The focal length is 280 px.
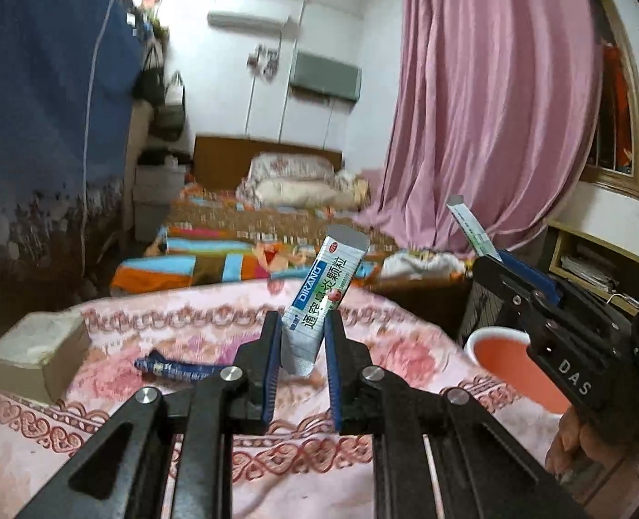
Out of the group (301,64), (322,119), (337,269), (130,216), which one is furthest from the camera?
(322,119)

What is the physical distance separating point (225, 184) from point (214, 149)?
33.5 cm

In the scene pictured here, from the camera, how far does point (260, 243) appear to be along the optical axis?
1014mm

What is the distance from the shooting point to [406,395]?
0.216 ft

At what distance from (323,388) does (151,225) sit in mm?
2101

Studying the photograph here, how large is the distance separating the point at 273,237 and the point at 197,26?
7.781ft

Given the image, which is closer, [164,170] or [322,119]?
[164,170]

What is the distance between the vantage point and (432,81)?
1227mm

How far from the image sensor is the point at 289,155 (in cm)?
221.5

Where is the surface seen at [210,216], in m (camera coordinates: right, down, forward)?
(-0.565, -0.221, 1.359)

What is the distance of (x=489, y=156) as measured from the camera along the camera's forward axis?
0.977m

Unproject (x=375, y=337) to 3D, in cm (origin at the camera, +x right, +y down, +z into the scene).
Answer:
(6.5, 9.1, 31.1)

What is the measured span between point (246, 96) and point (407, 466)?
2732 mm

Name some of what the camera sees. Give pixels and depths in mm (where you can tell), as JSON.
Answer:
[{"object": "counter", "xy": [351, 498]}, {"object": "blue-and-white sachet", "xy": [322, 301], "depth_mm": 127}, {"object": "blue wrapper", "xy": [170, 367], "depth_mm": 191}]

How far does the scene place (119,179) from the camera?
1311 mm

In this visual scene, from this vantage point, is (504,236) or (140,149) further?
(140,149)

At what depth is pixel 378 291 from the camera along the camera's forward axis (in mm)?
795

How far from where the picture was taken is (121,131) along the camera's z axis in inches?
46.19
